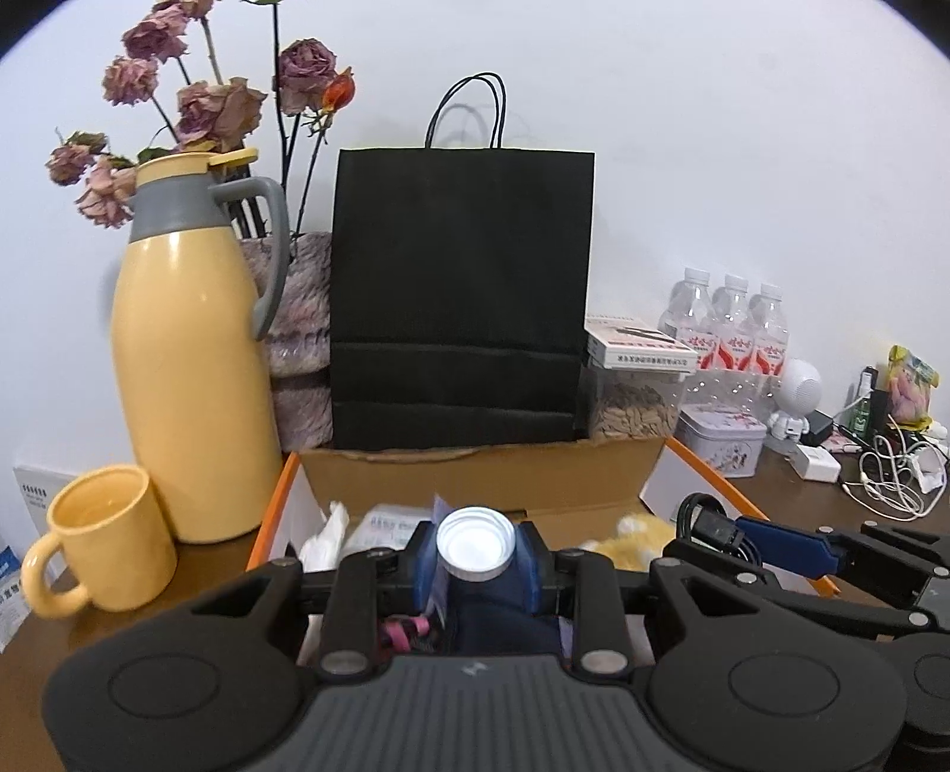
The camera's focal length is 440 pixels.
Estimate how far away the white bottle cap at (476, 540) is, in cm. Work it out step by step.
Physical size ≈ 2.6 cm
Edge pixels: (476, 506), (476, 582)
Apparent size = 582 − 506 = 76 px
Depth = focal length × physical size ÷ apparent size = 440 × 2.6 ÷ 76 = 15.1 cm
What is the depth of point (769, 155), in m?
0.420
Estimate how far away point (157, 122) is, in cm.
38.8
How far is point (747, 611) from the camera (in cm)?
7.1
